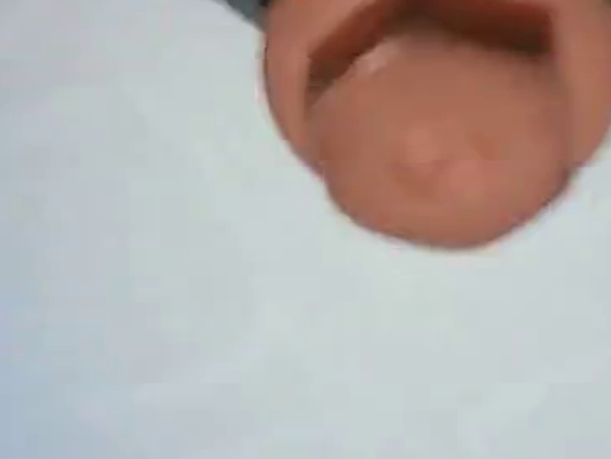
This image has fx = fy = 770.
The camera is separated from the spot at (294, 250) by 9.4 inches.
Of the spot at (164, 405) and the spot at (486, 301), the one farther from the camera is the spot at (486, 301).
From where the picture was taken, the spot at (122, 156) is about 9.1 inches away.
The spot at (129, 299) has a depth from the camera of 8.5 inches.
